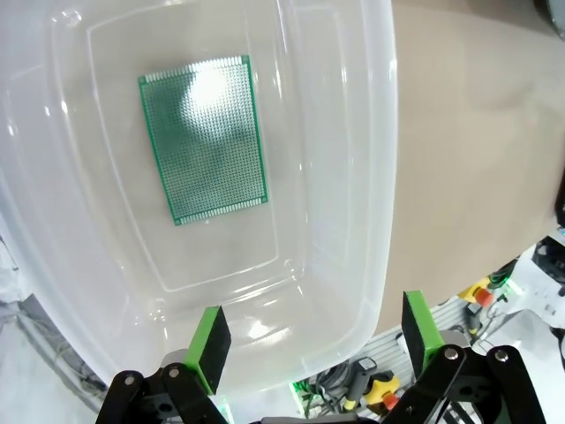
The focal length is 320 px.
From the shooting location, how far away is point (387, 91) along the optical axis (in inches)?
5.95

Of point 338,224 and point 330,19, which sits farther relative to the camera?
point 338,224

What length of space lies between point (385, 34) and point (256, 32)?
4.32 inches

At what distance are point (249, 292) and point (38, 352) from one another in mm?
1696

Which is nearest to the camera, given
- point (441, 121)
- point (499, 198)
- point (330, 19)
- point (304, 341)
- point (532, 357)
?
point (330, 19)

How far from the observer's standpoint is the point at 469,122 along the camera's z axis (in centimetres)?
31.9

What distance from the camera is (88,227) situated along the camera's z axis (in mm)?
226

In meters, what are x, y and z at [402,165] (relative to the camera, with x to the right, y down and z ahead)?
(0.122, -0.052, 0.310)

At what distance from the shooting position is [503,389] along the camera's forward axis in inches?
2.76

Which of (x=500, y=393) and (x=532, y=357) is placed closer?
(x=500, y=393)

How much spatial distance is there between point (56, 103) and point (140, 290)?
177 millimetres

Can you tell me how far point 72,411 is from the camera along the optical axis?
1308 millimetres

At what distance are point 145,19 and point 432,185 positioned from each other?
1.073 feet

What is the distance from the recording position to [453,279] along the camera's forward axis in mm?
453

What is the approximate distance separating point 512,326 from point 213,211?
406.2 centimetres

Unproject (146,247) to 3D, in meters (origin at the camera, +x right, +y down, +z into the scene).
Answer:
(-0.116, 0.026, 0.255)

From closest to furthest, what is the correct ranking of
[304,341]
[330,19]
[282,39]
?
[330,19] < [282,39] < [304,341]

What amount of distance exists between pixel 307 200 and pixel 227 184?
0.238 feet

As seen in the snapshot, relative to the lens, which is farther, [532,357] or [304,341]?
[532,357]

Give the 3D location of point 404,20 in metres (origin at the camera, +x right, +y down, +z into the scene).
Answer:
(0.111, -0.178, 0.239)

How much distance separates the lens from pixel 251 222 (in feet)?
0.914

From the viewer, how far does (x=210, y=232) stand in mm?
270

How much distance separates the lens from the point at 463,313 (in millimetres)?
824
